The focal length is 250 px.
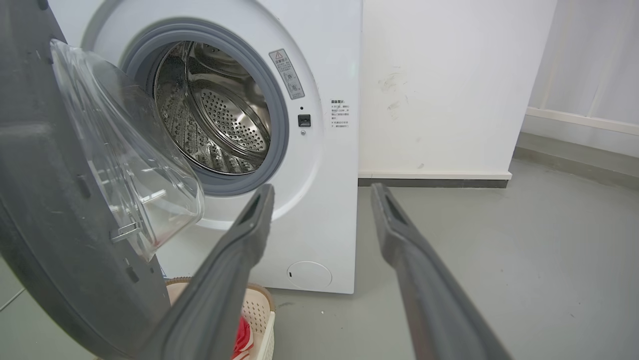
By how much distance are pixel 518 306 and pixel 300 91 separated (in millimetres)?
753

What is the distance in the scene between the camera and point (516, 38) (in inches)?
32.42

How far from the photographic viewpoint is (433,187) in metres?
1.120

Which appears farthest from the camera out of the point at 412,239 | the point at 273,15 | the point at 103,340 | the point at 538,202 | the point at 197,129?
the point at 538,202

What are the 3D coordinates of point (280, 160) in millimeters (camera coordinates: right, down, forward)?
(-75, -36, 502)

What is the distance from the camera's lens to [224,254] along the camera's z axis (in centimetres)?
7.9

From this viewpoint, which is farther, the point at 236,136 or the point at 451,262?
the point at 236,136

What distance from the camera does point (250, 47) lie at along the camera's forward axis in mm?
406

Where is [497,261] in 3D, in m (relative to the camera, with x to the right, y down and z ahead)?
(0.556, 0.256, 0.743)

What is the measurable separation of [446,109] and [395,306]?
75.0 cm

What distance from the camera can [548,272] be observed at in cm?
69.3

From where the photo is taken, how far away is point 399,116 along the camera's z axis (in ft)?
3.282

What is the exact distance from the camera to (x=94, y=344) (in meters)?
0.182

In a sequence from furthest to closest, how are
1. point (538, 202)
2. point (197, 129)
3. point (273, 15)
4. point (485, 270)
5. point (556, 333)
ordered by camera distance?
point (538, 202), point (197, 129), point (485, 270), point (556, 333), point (273, 15)

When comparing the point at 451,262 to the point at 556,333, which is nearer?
the point at 556,333

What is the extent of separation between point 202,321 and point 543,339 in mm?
803

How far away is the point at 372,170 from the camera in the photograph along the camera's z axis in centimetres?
112.5

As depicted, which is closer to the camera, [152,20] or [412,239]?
[412,239]

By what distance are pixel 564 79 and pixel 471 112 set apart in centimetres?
67.0

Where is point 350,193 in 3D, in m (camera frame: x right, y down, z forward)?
(0.066, 0.030, 0.493)

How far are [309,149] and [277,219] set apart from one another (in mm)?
177

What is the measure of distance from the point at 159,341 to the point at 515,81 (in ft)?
3.944

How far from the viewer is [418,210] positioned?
991 millimetres
